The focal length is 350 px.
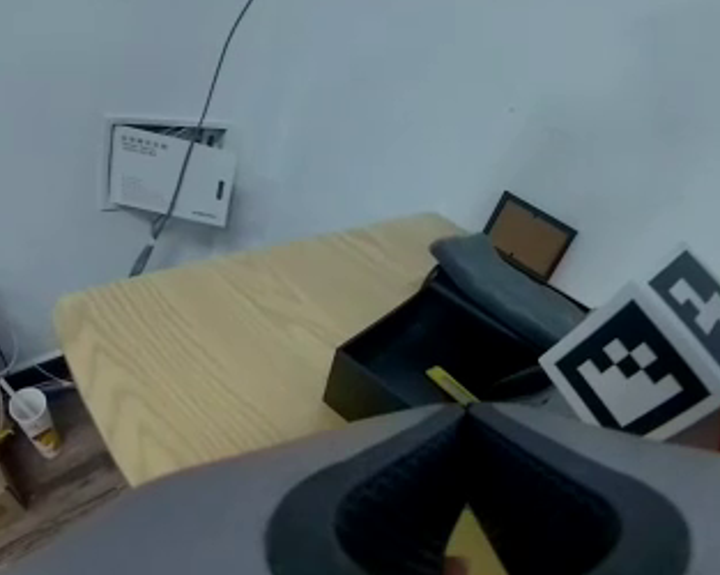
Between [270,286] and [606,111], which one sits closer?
[270,286]

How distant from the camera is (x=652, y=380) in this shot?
116 millimetres

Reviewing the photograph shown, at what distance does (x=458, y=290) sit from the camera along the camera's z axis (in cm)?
30.2

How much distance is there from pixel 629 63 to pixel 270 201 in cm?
90.5

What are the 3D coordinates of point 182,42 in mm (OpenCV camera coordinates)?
(-416, -500, 639)

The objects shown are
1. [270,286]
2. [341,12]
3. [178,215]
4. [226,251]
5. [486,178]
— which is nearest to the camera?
[270,286]

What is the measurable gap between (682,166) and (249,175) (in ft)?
3.296

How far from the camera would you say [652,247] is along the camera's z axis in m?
0.429

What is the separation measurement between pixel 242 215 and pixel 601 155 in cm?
94.4

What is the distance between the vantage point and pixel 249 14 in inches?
26.78

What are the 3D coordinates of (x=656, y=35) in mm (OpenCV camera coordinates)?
(439, -386, 316)

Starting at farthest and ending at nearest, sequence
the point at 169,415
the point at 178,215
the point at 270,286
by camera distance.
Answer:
the point at 178,215, the point at 270,286, the point at 169,415

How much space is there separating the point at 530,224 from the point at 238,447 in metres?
0.531

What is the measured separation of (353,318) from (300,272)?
83 mm

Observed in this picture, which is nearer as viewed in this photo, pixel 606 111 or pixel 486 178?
pixel 606 111

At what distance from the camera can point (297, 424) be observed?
0.243 meters

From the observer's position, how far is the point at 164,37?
608mm

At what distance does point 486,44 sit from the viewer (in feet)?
1.627

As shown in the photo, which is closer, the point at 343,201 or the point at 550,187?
the point at 550,187

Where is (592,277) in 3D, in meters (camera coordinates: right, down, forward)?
(0.393, -0.007, 0.509)

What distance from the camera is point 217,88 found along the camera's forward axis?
2.525 ft

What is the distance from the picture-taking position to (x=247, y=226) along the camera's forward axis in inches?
41.37

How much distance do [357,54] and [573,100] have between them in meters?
0.478
